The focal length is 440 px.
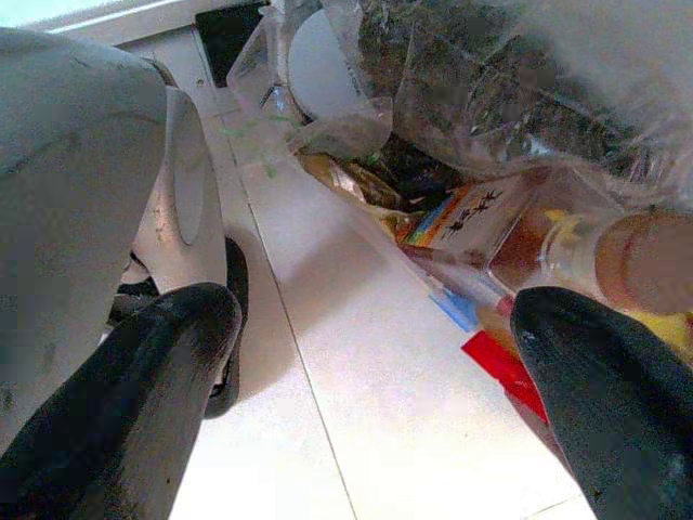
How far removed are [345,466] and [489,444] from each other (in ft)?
0.596

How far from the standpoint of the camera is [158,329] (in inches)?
2.84

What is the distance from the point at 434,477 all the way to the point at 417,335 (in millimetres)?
178

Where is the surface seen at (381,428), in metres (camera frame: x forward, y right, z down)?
(0.538, 0.043, 0.212)

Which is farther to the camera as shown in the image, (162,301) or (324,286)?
(324,286)

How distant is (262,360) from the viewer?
52.5 cm

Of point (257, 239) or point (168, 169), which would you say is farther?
point (257, 239)

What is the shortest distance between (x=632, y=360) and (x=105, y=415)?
78mm

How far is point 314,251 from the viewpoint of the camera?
0.536 meters

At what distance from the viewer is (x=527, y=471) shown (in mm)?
550

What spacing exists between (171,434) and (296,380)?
0.473 metres

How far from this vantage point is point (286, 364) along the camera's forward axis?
1.732 feet

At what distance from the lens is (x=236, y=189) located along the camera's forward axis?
535mm

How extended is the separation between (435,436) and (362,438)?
9.2cm

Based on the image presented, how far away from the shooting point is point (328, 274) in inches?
21.06

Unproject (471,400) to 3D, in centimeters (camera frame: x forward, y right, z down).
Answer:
(54.5, 15.6, 18.0)

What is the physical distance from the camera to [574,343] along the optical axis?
0.259 feet

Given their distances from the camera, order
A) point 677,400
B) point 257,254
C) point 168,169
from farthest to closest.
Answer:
point 257,254, point 168,169, point 677,400

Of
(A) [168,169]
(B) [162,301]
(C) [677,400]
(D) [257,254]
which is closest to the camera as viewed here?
(C) [677,400]

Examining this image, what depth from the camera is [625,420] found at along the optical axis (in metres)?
0.067

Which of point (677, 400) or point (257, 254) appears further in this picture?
point (257, 254)

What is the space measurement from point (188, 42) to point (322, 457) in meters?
0.522

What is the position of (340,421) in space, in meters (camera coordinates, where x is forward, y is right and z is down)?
(0.534, -0.007, 0.202)
